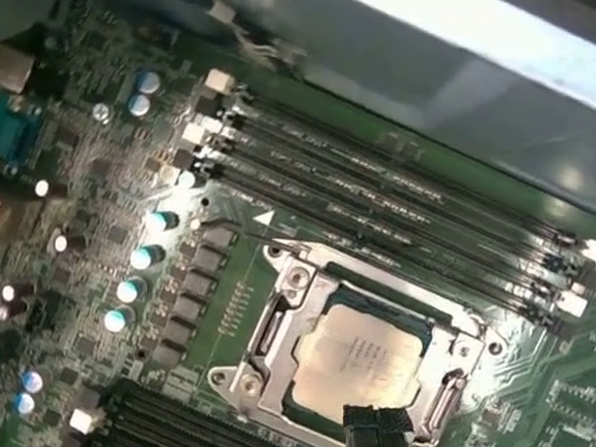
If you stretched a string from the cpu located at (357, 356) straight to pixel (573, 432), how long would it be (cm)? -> 9.4 cm
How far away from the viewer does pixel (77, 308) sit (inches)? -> 8.9 in
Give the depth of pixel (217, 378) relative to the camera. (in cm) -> 22.4 cm
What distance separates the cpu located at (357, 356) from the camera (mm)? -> 210 mm
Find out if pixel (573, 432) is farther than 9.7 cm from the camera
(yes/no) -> yes
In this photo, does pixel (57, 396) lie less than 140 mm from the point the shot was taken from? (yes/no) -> no
